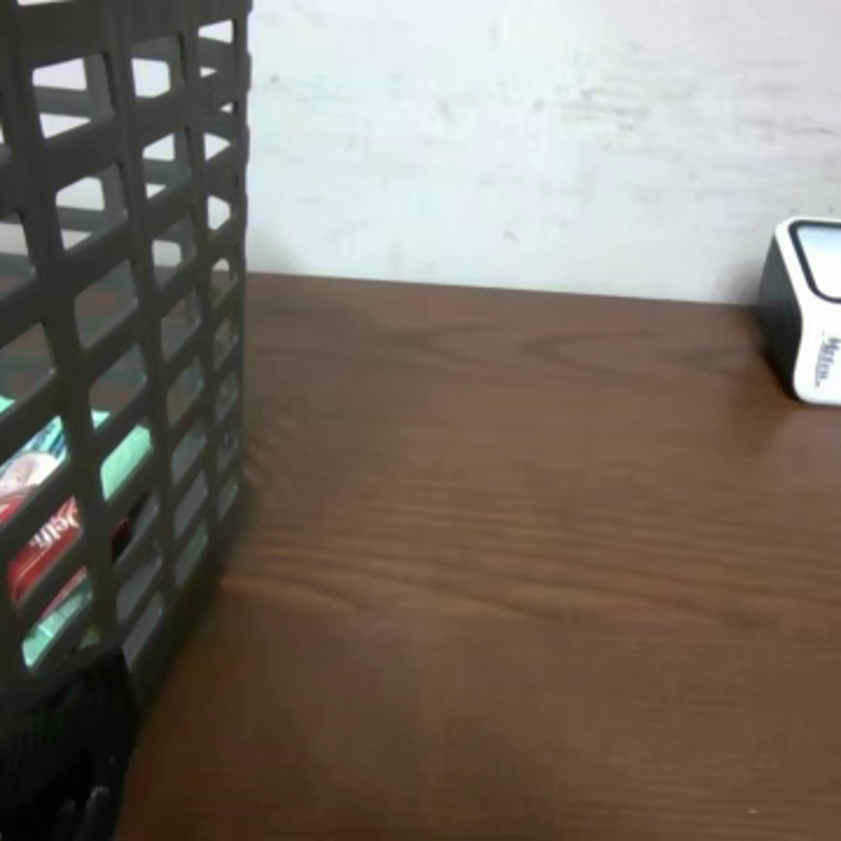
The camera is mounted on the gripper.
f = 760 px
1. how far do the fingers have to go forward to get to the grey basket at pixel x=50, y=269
Around 0.081 meters to go.
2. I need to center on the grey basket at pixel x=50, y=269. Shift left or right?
Looks like left.
